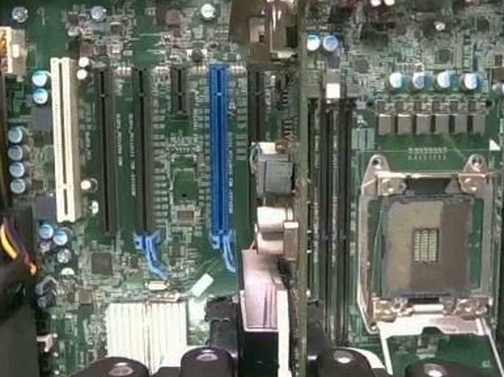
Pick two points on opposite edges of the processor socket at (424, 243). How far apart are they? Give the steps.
Real size ≈ 7.7 cm
Edges: (358, 243), (491, 243)
Size in pixels = 491 − 358 = 133 px
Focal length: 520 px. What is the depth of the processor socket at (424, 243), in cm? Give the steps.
Distance from the camera = focal length × real size ÷ size in pixels = 520 × 7.7 ÷ 133 = 30.1 cm
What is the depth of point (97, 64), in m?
0.276
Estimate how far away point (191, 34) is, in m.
0.277
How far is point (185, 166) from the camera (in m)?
0.283
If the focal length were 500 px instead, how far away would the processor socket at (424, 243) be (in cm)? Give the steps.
Distance from the camera = focal length × real size ÷ size in pixels = 500 × 7.7 ÷ 133 = 28.9 cm
